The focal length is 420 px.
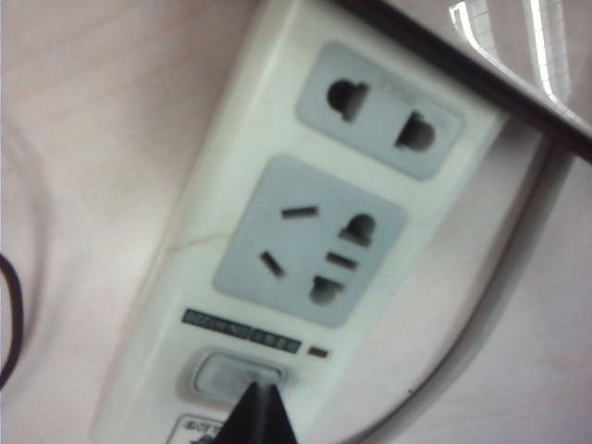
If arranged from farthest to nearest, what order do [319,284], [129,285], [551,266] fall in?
[551,266] > [129,285] > [319,284]

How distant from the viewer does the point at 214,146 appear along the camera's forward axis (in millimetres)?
85

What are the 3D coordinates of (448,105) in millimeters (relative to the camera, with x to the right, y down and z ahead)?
(29, -24, 86)

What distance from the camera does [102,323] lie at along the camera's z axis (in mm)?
132

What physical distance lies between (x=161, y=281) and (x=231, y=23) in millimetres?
65

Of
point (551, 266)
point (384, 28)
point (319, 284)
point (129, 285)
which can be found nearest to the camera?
point (384, 28)

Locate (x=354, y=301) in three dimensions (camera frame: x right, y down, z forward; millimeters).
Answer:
(12, 19, 102)

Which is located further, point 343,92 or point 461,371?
point 461,371

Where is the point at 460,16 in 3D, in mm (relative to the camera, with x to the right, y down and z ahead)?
(25, -34, 69)

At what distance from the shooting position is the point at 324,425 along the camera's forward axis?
165 mm

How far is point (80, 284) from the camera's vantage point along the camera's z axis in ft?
0.413

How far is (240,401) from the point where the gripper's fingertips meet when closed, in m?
0.008

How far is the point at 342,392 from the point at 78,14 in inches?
5.74

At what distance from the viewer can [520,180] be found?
5.36 inches

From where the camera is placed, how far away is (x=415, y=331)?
15.4 cm

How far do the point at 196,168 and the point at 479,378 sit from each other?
14.3 centimetres

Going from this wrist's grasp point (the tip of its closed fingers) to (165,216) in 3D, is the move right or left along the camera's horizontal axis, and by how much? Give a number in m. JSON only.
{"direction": "left", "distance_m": 0.031}

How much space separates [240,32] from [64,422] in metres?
0.140

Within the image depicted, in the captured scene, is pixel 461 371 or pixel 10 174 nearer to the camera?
pixel 10 174

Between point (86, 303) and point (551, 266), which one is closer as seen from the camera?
point (86, 303)

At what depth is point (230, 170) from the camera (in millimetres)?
84

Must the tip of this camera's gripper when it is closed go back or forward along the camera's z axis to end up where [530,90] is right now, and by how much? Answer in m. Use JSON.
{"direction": "back", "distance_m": 0.019}

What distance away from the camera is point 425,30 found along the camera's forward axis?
0.069 meters

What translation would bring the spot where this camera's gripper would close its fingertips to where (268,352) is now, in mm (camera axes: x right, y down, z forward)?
(1, -6, 8)

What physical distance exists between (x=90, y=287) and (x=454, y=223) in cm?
11.6

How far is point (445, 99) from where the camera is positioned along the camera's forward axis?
0.279ft

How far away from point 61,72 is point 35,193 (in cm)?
3.3
